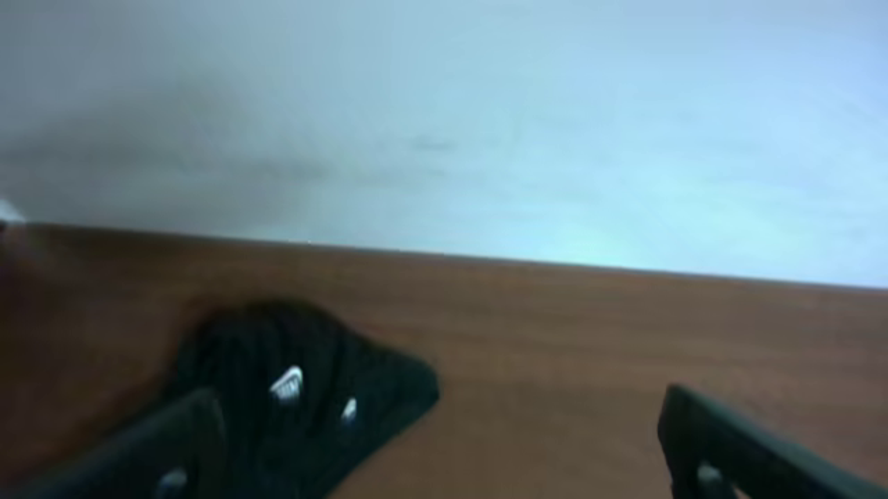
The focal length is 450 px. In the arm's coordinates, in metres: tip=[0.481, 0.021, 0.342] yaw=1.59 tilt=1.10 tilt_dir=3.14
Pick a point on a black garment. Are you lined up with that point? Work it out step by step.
Black garment: pixel (303, 437)
Going straight down, the gripper lands: below the picture
Error right in the picture ≈ -0.112 m
Error up in the picture ≈ 0.076 m
Picture right, in the arm's axes = (cos(yaw), sin(yaw)) = (cos(1.59), sin(1.59)) = (-0.019, 1.000)
Picture up, in the arm's axes = (-sin(yaw), cos(yaw)) = (-1.000, -0.019)
Move = error right × picture right + error up × picture up = -0.112 × (-0.019, 1.000) + 0.076 × (-1.000, -0.019) = (-0.074, -0.113) m
Target = tip + move = (0.481, 0.021) + (-0.074, -0.113) = (0.407, -0.092) m
Length of the move = √((-0.074)² + (-0.113)²) = 0.135 m
Lined up (within 0.02 m)? 0.135 ≥ 0.02, so no
